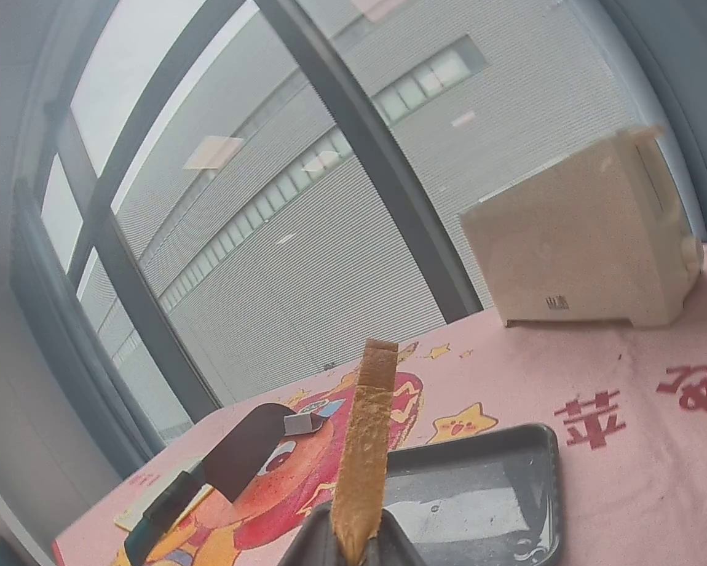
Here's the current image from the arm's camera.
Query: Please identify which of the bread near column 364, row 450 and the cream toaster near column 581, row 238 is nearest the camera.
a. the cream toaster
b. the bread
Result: b. the bread
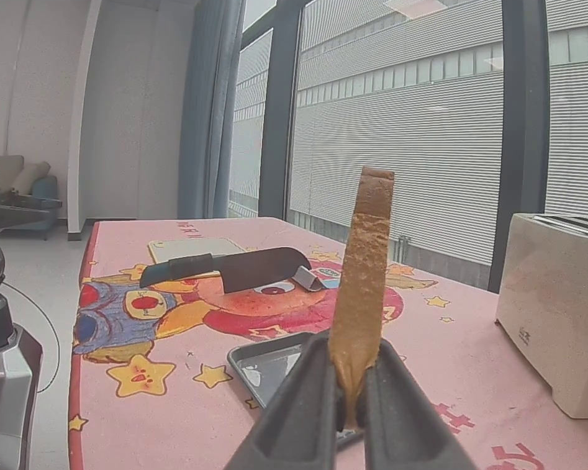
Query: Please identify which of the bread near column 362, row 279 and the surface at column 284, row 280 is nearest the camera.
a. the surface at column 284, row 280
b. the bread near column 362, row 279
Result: b. the bread near column 362, row 279
